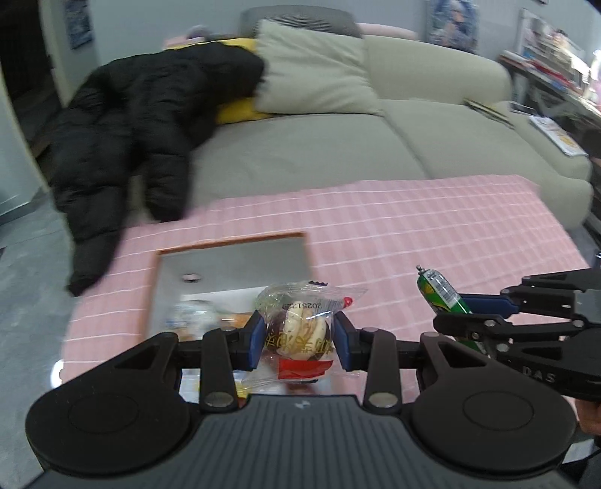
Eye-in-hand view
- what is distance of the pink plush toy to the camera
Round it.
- Not in frame.
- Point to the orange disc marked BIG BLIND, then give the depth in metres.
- No orange disc marked BIG BLIND visible.
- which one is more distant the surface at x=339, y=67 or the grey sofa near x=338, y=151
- The surface at x=339, y=67.
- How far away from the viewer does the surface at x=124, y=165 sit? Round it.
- 0.51m.
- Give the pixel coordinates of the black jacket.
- x=143, y=124
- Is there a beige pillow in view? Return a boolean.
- True
